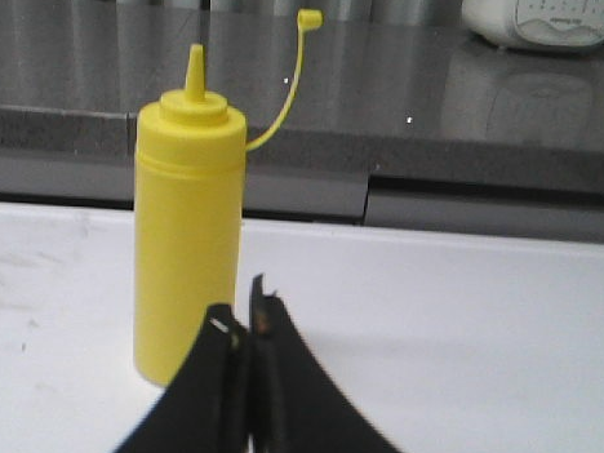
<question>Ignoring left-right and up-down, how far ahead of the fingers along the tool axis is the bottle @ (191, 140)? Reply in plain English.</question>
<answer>Only counting the approach direction, the bottle @ (191, 140) is forward of the fingertip plane by 21.2 centimetres.</answer>
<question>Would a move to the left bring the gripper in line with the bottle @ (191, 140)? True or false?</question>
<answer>True.</answer>
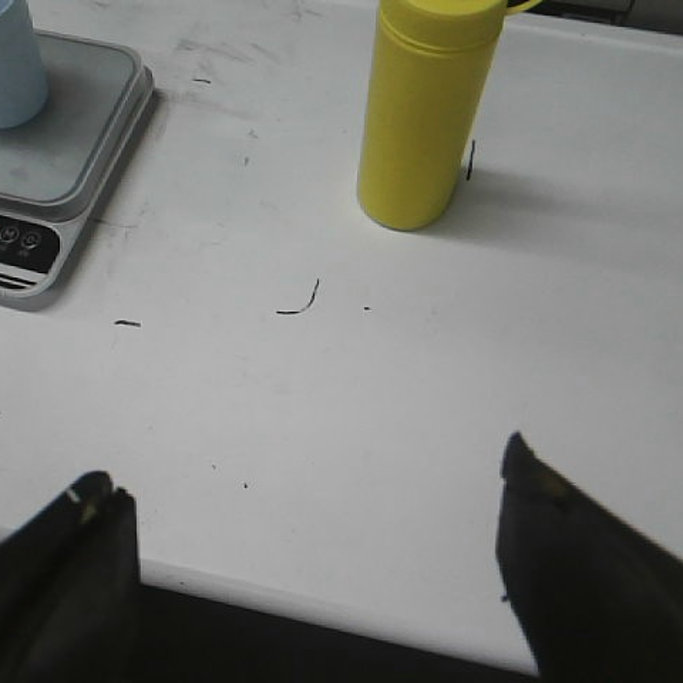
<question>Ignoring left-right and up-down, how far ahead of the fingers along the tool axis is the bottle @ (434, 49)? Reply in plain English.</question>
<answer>Only counting the approach direction, the bottle @ (434, 49) is forward of the fingertip plane by 26.8 centimetres.</answer>
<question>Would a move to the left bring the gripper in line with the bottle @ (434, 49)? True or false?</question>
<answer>False.</answer>
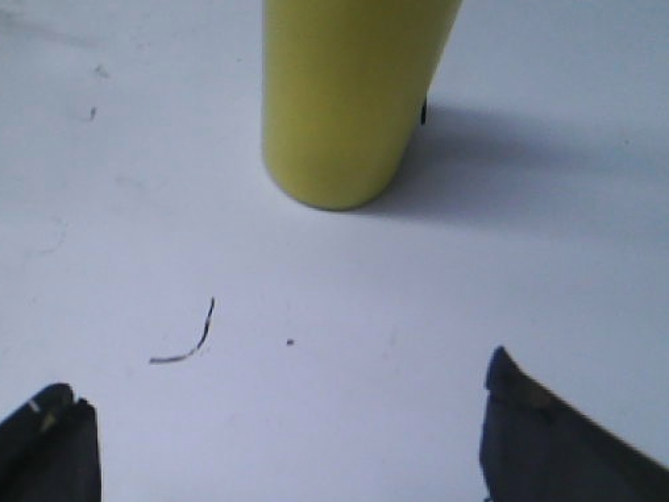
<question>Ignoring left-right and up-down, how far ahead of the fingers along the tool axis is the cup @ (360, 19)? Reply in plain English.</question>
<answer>Only counting the approach direction, the cup @ (360, 19) is forward of the fingertip plane by 10.0 centimetres.</answer>
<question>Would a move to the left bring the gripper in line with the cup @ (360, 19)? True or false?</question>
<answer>False.</answer>
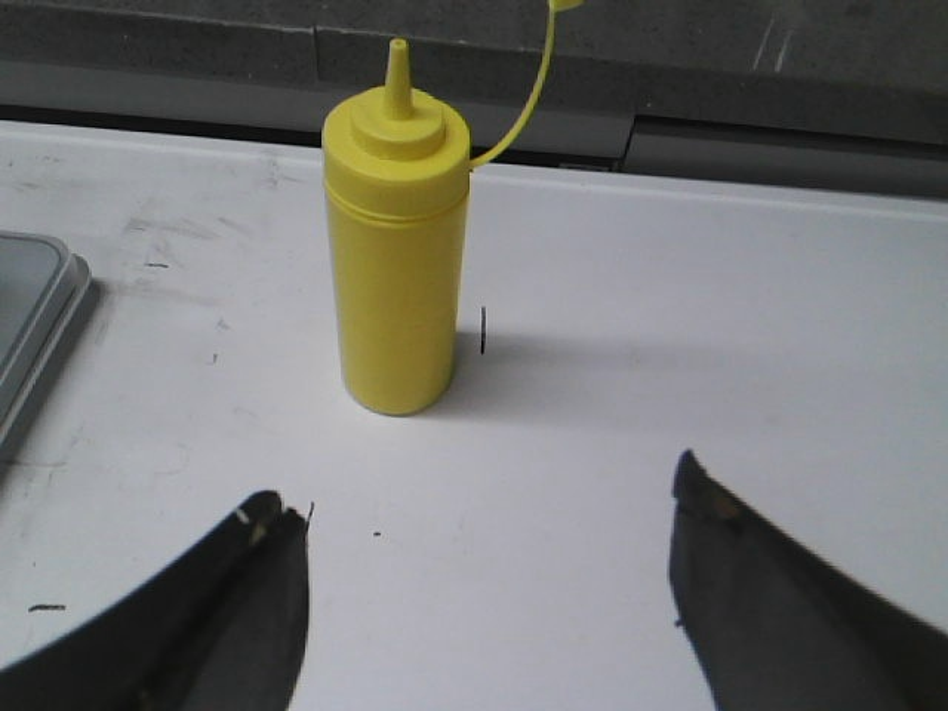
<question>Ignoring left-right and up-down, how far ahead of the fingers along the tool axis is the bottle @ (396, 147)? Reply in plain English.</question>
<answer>Only counting the approach direction, the bottle @ (396, 147) is forward of the fingertip plane by 18.7 centimetres.</answer>
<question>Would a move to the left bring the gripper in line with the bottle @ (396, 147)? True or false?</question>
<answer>True.</answer>
